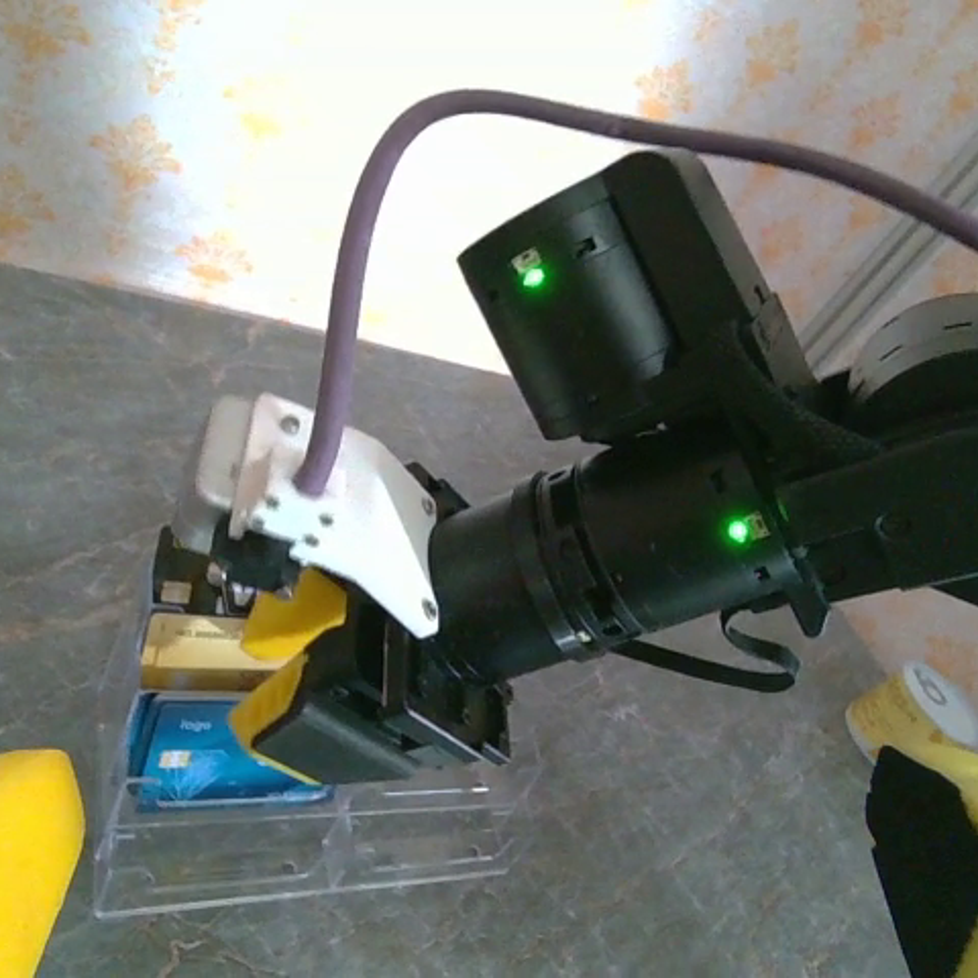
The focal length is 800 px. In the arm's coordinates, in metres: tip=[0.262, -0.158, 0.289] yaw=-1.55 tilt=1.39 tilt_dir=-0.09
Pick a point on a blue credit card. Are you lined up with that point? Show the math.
Blue credit card: pixel (190, 758)
Spot straight below the gripper: below the image
Gap right in the image ≈ -0.003 m
Gap up in the image ≈ 0.131 m
Image right, in the arm's axes = (cos(yaw), sin(yaw)) = (cos(-1.55), sin(-1.55)) = (0.021, -1.000)
Image up, in the arm's axes = (-sin(yaw), cos(yaw)) = (1.000, 0.021)
Move = gap right * image right + gap up * image up = -0.003 * (0.021, -1.000) + 0.131 * (1.000, 0.021) = (0.131, 0.006) m
Target = tip + move = (0.262, -0.158) + (0.131, 0.006) = (0.393, -0.152) m
Distance to move = sqrt(0.131^2 + 0.006^2) = 0.131 m
Lined up (within 0.02 m)? 0.131 >= 0.02, so no
